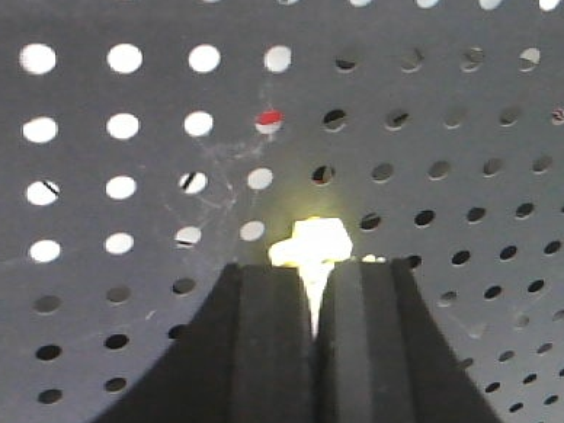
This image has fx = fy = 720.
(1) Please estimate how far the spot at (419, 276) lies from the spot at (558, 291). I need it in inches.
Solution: 2.3 in
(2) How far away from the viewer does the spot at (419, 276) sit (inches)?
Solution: 8.3 in
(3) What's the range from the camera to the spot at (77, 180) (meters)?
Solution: 0.160 m
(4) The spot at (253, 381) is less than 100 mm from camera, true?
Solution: Yep
